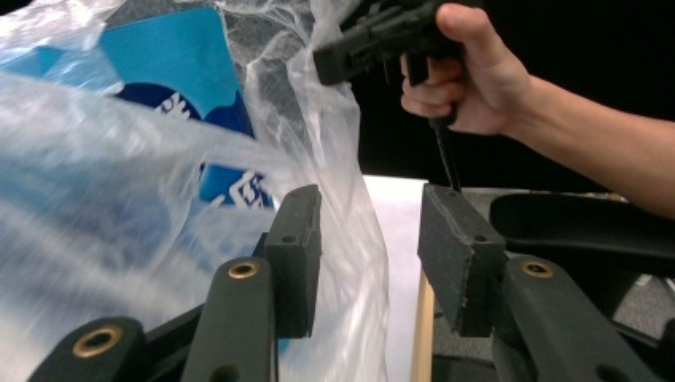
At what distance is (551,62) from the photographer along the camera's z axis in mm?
1087

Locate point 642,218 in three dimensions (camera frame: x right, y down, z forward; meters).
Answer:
(0.314, 0.029, 0.353)

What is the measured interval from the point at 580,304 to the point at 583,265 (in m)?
0.376

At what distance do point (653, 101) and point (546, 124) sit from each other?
1.105 metres

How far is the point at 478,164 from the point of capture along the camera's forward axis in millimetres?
1410

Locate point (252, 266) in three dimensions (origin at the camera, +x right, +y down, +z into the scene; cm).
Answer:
(-1.9, 1.6, 7.5)

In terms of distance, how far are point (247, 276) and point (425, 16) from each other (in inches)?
8.57

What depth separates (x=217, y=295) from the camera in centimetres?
6.6

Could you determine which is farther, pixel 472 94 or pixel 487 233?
pixel 472 94

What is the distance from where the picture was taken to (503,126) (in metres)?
0.305

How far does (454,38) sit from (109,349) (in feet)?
0.822

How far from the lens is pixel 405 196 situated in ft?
1.514

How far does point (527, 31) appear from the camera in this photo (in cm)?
104.8

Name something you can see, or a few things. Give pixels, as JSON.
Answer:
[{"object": "blue package", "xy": [171, 66]}, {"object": "crinkled clear plastic bag", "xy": [120, 198]}]

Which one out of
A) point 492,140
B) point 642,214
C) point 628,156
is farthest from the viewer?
point 492,140

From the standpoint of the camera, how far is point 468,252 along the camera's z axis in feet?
0.237

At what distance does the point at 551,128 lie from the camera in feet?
0.986

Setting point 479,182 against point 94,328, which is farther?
point 479,182
